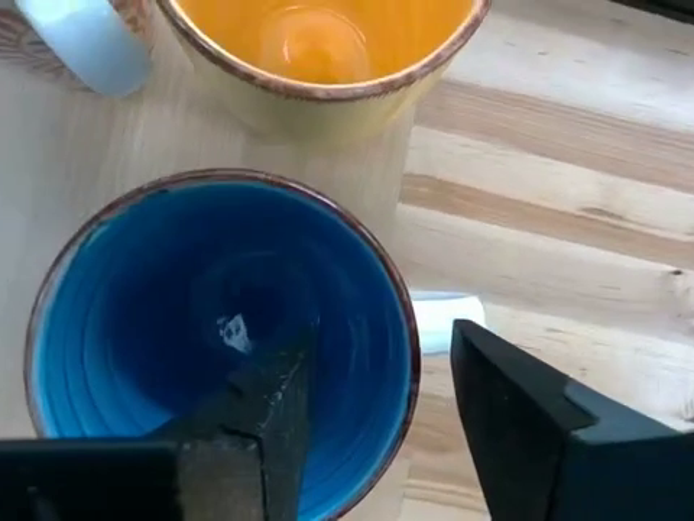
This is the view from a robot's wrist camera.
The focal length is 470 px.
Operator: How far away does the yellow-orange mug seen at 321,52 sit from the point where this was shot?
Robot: Roughly 8.4 in.
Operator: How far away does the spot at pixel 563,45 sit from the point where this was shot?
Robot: Roughly 10.6 in.
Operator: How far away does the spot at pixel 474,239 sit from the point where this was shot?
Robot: Roughly 10.5 in.
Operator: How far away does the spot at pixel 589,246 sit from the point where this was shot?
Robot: Roughly 10.8 in.
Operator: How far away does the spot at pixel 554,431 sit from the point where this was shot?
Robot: Roughly 2.5 in.
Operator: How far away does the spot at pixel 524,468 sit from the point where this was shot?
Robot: Roughly 2.9 in.
